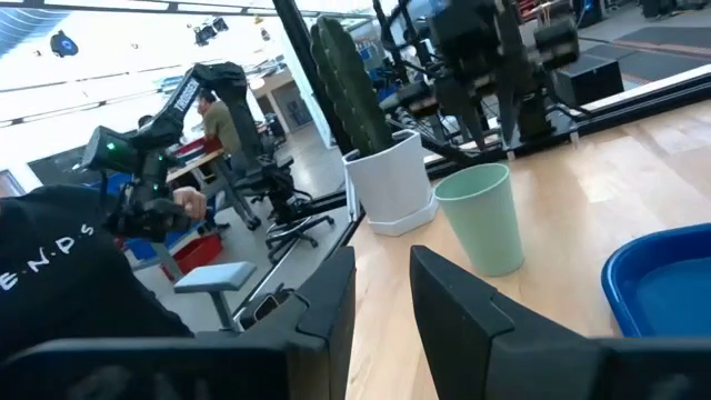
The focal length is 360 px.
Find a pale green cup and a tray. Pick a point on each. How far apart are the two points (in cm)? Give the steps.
Pale green cup: pixel (492, 228), depth ≈ 36.2 cm
Tray: pixel (658, 270), depth ≈ 30.5 cm
Gap in the image plane ≈ 12.5 cm
Depth gap = 36.2 − 30.5 = 5.7 cm
Total distance = √(gap in the image plane² + depth gap²) = √(12.5² + 5.7²) = 13.7 cm
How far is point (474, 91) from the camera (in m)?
0.371
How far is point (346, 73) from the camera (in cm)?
54.7
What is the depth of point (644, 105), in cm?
60.8
